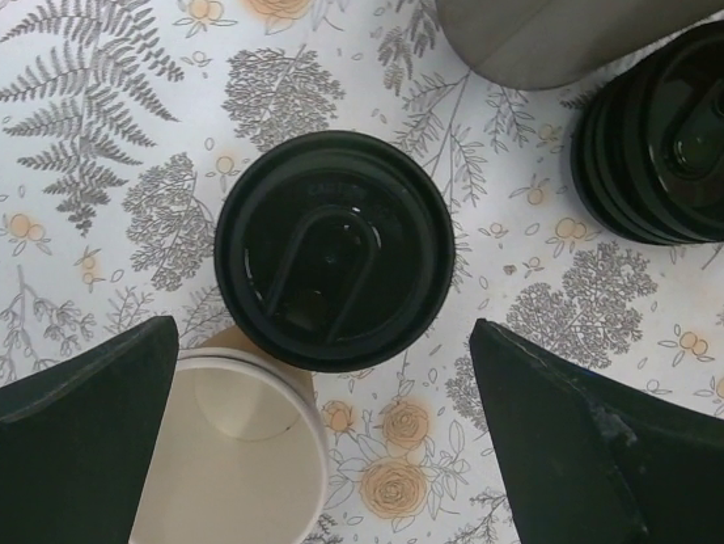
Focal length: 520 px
Operator: How far into the scene is the point at (479, 435), counting from the camera? In centimeters, please.
Robot: Roughly 30 centimetres
Operator: Find the real distance, not the image one, between the point at (479, 435) and the point at (380, 530). In centimeters, please.
Robot: Roughly 8 centimetres
Operator: Range to the point at (712, 1)? In centimeters, please.
Robot: Roughly 16 centimetres
Operator: Find the depth of the point at (530, 472). In centimeters, please.
Robot: Roughly 11 centimetres
